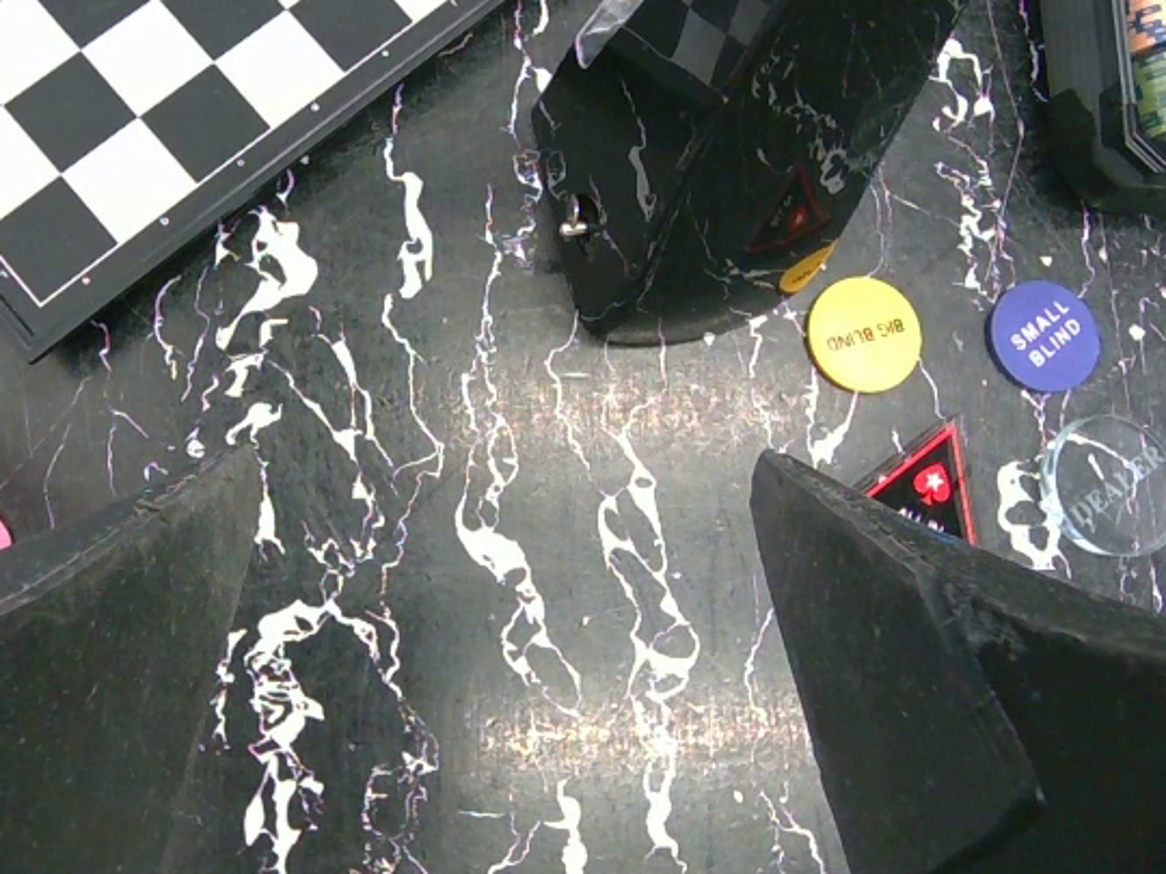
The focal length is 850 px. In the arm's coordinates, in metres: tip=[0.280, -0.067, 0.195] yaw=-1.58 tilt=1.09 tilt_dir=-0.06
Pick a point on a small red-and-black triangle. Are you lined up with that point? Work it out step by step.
Small red-and-black triangle: at (927, 482)
Where the gripper would land if lowered vertically: (462, 515)
Offset right in the image ≈ 0.183 m
Offset up in the image ≈ 0.015 m
Image right, in the arm's axes = (cos(yaw), sin(yaw)) = (cos(-1.58), sin(-1.58)) = (-0.009, -1.000)
Image up, in the arm's axes = (-sin(yaw), cos(yaw)) = (1.000, -0.009)
Move = offset right × image right + offset up × image up = 0.183 × (-0.009, -1.000) + 0.015 × (1.000, -0.009) = (0.013, -0.183) m
Goal = tip + move = (0.280, -0.067) + (0.013, -0.183) = (0.293, -0.250) m
Length of the move = √(0.013² + (-0.183)²) = 0.183 m
Lined up (within 0.02 m)? 0.183 ≥ 0.02, so no
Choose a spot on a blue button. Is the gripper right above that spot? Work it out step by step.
Blue button: at (1041, 335)
Where the gripper would land if lowered vertically: (462, 515)
Offset right in the image ≈ 0.240 m
Offset up in the image ≈ 0.076 m
Image right, in the arm's axes = (cos(yaw), sin(yaw)) = (cos(-1.58), sin(-1.58)) = (-0.009, -1.000)
Image up, in the arm's axes = (-sin(yaw), cos(yaw)) = (1.000, -0.009)
Move = offset right × image right + offset up × image up = 0.240 × (-0.009, -1.000) + 0.076 × (1.000, -0.009) = (0.074, -0.241) m
Goal = tip + move = (0.280, -0.067) + (0.074, -0.241) = (0.354, -0.308) m
Length of the move = √(0.074² + (-0.241)²) = 0.252 m
Lined up (within 0.02 m)? 0.252 ≥ 0.02, so no
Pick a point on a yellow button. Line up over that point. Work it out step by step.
Yellow button: at (864, 329)
Where the gripper would land if lowered vertically: (462, 515)
Offset right in the image ≈ 0.162 m
Offset up in the image ≈ 0.076 m
Image right, in the arm's axes = (cos(yaw), sin(yaw)) = (cos(-1.58), sin(-1.58)) = (-0.009, -1.000)
Image up, in the arm's axes = (-sin(yaw), cos(yaw)) = (1.000, -0.009)
Move = offset right × image right + offset up × image up = 0.162 × (-0.009, -1.000) + 0.076 × (1.000, -0.009) = (0.075, -0.163) m
Goal = tip + move = (0.280, -0.067) + (0.075, -0.163) = (0.355, -0.230) m
Length of the move = √(0.075² + (-0.163)²) = 0.179 m
Lined up before the move (within 0.02 m)? 0.179 ≥ 0.02, so no
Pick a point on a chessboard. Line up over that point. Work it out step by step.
Chessboard: at (165, 39)
Where the gripper would land if lowered vertically: (462, 515)
Offset right in the image ≈ -0.120 m
Offset up in the image ≈ 0.179 m
Image right, in the arm's axes = (cos(yaw), sin(yaw)) = (cos(-1.58), sin(-1.58)) = (-0.009, -1.000)
Image up, in the arm's axes = (-sin(yaw), cos(yaw)) = (1.000, -0.009)
Move = offset right × image right + offset up × image up = -0.120 × (-0.009, -1.000) + 0.179 × (1.000, -0.009) = (0.180, 0.118) m
Goal = tip + move = (0.280, -0.067) + (0.180, 0.118) = (0.460, 0.051) m
Length of the move = √(0.180² + 0.118²) = 0.215 m
Lined up before the move (within 0.02 m)? 0.215 ≥ 0.02, so no
